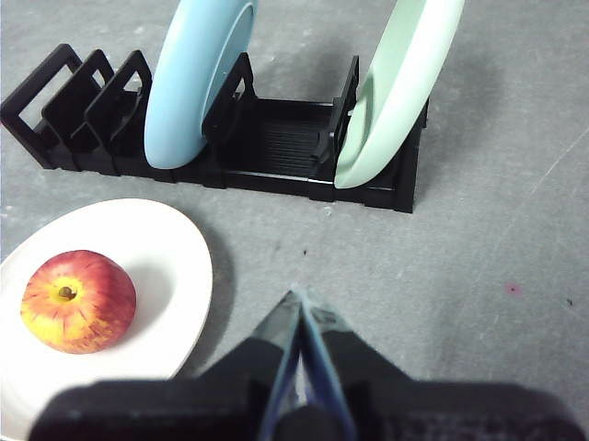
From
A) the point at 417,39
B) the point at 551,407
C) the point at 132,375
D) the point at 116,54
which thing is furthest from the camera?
the point at 116,54

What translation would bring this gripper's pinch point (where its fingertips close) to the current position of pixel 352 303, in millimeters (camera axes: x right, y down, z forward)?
(39, 40, 187)

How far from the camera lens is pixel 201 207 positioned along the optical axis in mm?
402

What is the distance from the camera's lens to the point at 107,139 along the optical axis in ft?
1.371

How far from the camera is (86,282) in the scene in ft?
0.933

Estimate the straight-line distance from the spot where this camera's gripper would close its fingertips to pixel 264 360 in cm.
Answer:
4.9

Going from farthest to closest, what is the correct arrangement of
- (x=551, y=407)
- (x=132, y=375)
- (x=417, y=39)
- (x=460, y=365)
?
(x=132, y=375) > (x=460, y=365) > (x=417, y=39) > (x=551, y=407)

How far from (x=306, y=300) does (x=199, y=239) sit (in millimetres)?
244

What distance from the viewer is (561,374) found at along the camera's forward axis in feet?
0.885

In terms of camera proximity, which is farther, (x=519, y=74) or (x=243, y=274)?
(x=519, y=74)

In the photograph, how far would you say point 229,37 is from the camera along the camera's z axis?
31.2cm

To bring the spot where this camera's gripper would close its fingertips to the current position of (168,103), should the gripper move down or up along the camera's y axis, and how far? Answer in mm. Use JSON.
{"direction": "up", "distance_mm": 105}

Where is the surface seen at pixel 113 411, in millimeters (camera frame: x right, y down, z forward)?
(-24, 24, 52)

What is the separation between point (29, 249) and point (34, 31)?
49.3 cm

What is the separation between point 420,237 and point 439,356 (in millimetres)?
99

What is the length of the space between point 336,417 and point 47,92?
625 millimetres

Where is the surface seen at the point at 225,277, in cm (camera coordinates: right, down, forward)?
(-6.5, 5.0, 35.3)

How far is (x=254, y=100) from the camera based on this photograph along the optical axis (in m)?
0.450

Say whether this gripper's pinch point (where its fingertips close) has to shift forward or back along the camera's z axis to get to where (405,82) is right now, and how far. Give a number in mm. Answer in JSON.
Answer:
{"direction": "forward", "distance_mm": 100}

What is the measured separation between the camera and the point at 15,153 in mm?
496

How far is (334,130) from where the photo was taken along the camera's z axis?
13.26 inches

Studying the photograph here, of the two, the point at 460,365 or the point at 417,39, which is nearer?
the point at 417,39

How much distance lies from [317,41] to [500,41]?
0.713 feet

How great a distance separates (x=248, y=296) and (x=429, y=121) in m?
0.250

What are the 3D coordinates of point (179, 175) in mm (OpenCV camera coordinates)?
(-124, -45, 418)

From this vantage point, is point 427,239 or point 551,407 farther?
point 427,239

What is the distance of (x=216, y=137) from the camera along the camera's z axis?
0.376m
